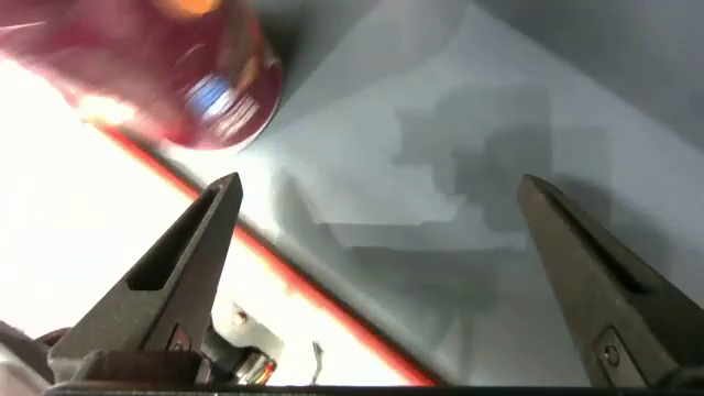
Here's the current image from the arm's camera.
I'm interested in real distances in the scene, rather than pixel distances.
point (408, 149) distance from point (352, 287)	2.4 inches
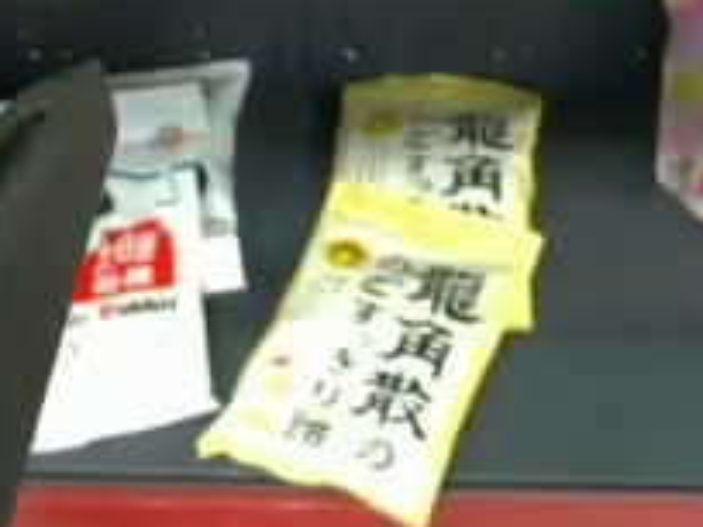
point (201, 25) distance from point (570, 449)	14.2 inches
